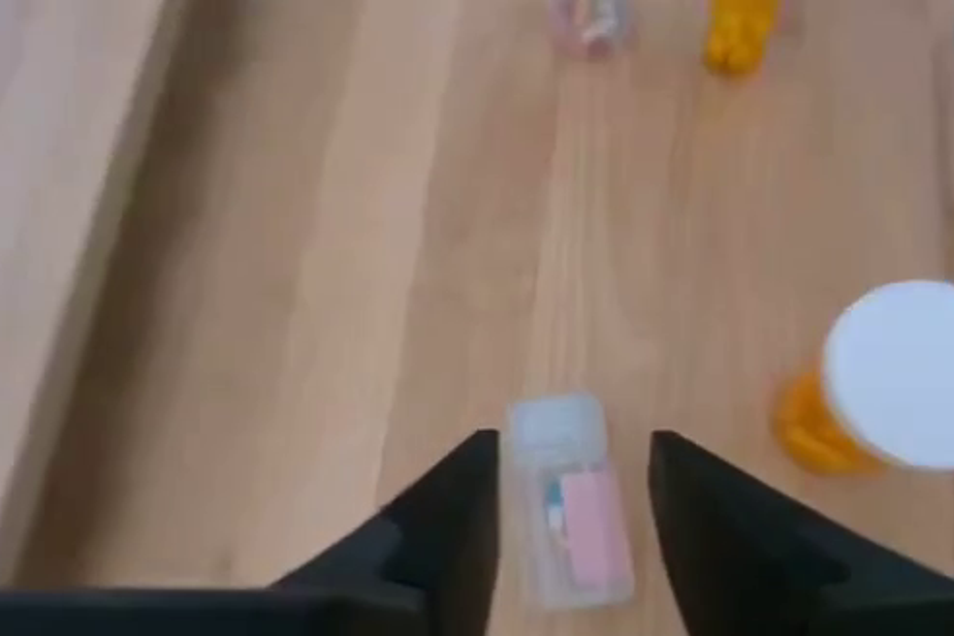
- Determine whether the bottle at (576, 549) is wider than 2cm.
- yep
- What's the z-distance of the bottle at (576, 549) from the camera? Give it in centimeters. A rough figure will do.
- 20cm
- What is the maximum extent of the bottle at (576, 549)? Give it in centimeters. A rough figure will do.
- 7cm
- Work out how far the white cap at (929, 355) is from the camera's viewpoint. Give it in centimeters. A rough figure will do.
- 14cm
